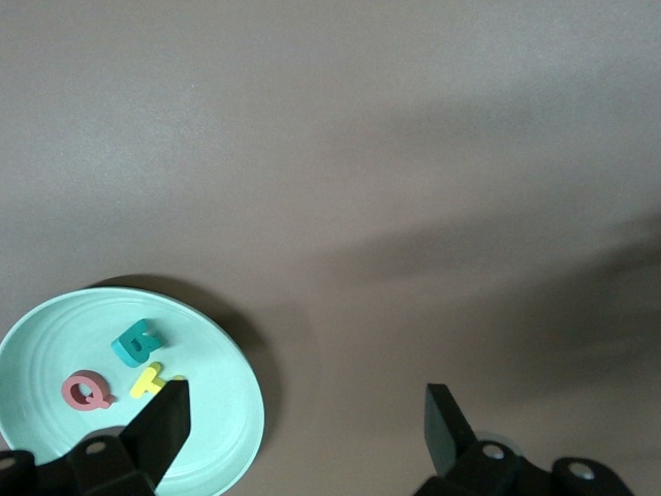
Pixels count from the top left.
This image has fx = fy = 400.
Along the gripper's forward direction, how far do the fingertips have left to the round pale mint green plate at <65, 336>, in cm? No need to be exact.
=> 14 centimeters.
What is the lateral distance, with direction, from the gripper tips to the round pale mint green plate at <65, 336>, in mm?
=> 193 millimeters left or so.
